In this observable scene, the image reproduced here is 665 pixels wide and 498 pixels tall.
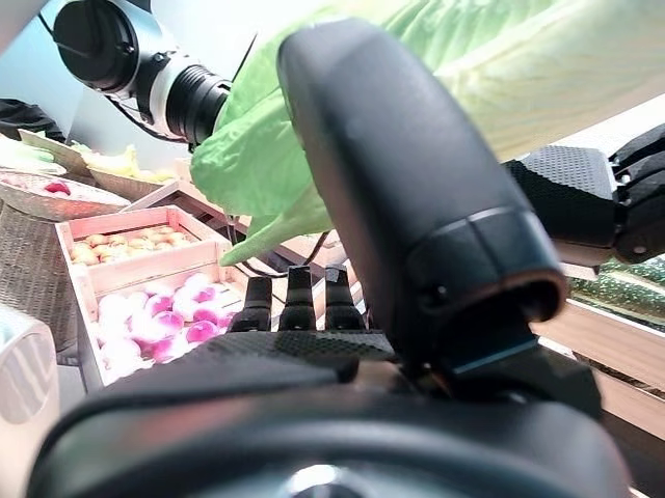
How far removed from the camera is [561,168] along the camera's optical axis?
0.190 m

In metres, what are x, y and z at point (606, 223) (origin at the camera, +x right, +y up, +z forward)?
(0.141, 0.010, 0.160)

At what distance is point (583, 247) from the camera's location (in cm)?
16.5

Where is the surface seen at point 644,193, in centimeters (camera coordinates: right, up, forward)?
(16.1, 2.6, 15.9)

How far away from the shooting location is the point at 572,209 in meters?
0.167

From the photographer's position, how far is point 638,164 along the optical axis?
0.177 m

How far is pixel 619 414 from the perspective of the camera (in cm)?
35.7

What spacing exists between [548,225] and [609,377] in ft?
1.059

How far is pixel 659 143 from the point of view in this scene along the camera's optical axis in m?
0.176

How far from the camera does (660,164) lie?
0.166 meters

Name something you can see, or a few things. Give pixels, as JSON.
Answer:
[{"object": "leaves", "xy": [499, 74]}]

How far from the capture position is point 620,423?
0.357 meters
